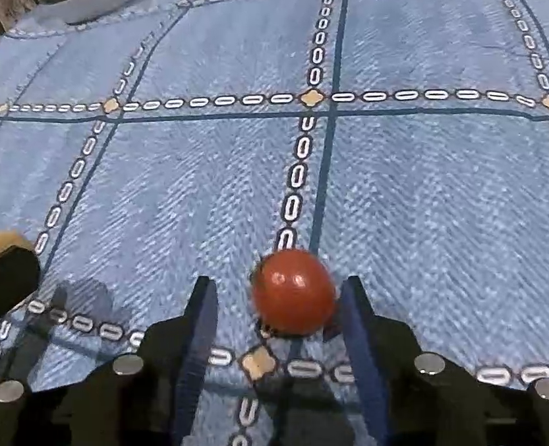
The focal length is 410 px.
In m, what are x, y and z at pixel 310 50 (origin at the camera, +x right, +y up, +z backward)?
(0.021, 0.098, -0.217)

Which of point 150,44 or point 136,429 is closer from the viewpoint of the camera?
point 136,429

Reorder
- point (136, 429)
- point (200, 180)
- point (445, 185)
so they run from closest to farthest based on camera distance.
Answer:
point (136, 429)
point (445, 185)
point (200, 180)

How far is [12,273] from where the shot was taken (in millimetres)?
121

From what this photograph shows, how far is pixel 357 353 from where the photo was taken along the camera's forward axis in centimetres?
9.7

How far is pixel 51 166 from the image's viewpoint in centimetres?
21.8

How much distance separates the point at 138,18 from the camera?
0.301m

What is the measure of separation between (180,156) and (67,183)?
0.232 feet

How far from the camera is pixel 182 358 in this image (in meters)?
0.086

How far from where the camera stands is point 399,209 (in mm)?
154

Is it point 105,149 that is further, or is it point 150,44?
point 150,44

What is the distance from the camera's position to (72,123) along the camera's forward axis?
0.236 metres

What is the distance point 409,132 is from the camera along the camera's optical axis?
0.564 feet

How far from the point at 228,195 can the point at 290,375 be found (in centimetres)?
8.3

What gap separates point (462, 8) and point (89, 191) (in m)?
0.249

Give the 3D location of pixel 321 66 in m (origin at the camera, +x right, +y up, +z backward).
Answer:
(0.026, 0.085, -0.208)

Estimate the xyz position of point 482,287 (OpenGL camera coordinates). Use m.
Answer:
(0.073, -0.024, -0.129)

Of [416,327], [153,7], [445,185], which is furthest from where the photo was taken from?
[153,7]

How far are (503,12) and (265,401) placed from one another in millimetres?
255

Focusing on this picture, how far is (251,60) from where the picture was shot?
0.223 meters

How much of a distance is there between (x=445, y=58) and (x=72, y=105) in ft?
0.787

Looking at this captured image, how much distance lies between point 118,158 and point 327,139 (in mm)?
113

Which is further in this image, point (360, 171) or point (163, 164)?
point (163, 164)
